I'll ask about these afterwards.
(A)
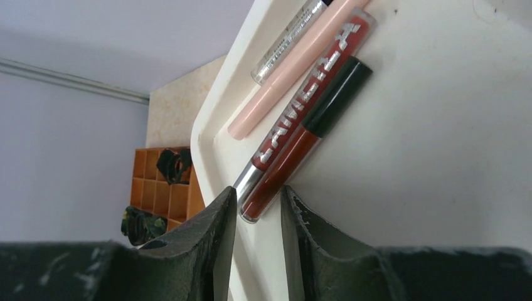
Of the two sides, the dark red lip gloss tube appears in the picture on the right.
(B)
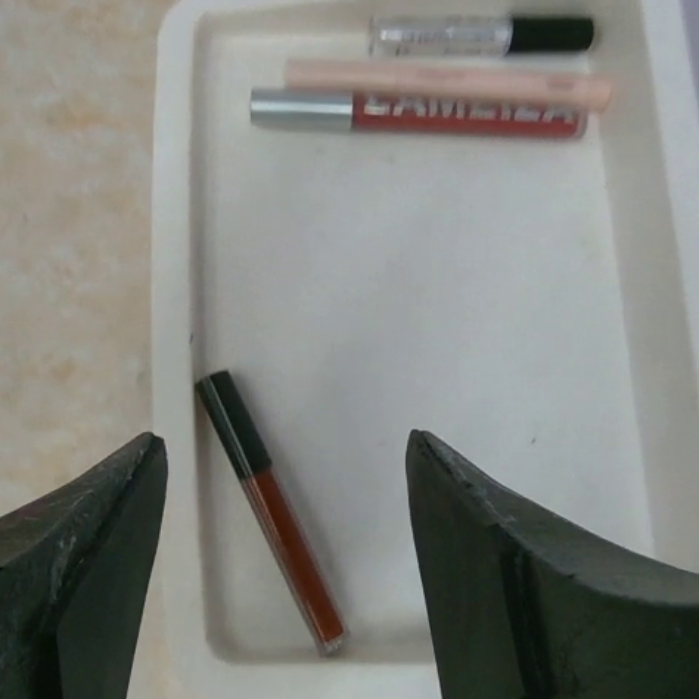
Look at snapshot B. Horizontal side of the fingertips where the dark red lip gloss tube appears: left
